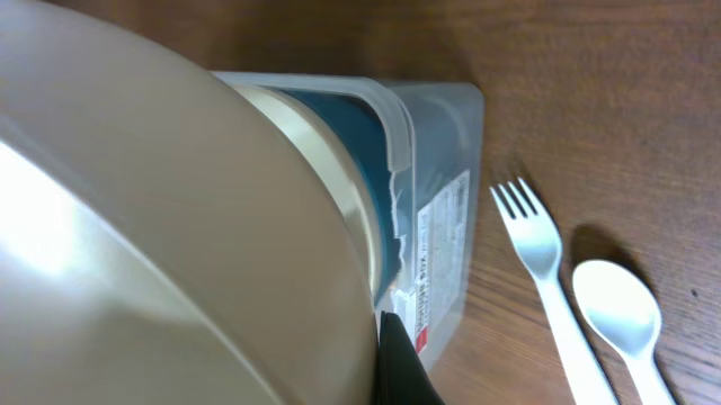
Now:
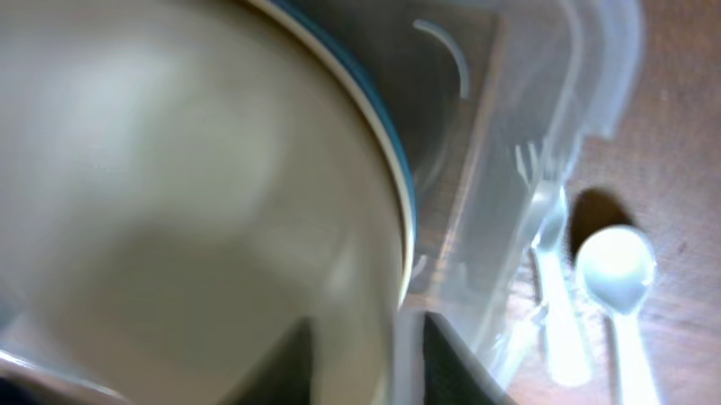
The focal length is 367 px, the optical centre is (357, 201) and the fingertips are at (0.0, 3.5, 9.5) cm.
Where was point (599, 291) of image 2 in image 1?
[608, 331]
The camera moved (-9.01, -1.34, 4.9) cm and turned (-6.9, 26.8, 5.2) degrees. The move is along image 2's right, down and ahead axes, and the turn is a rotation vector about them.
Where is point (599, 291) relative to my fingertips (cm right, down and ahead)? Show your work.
Match in image 1: (608, 331)
Lens distortion: small
Corrected for the turn = (608, 331) rotated by (6.9, -26.8, -5.2) degrees = (409, 253)
Disparity in x = 409 - 599 = -190 px
Pixels from centre = 409 - 357 = 52 px
Depth = (focal length * move right - pixels from centre * move ahead) / disparity = (367 * (-9.01) - 52 * 4.9) / (-190) = (-3306.67 - 254.8) / (-190) = -3561.47 / (-190) = 18.7 cm
Right of the camera: about 12.5 cm
Down from the camera: about 4.7 cm
From the fingertips = (right, down, depth) - fingertips = (12.5, 4.7, 18.7) - (0.0, 3.5, 9.5) = (12.5, 1.2, 9.2) cm
Would the fingertips close on that exact spot? no
